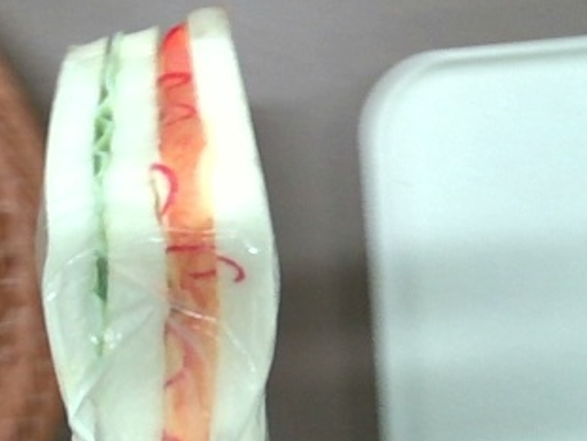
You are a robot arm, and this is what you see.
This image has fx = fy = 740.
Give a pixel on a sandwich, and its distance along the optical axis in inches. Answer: 160,284, 5.8 inches
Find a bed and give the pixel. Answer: I can't spot any bed.
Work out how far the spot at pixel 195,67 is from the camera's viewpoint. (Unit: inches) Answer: ~7.3 inches.
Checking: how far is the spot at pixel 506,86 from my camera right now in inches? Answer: ~12.5 inches.
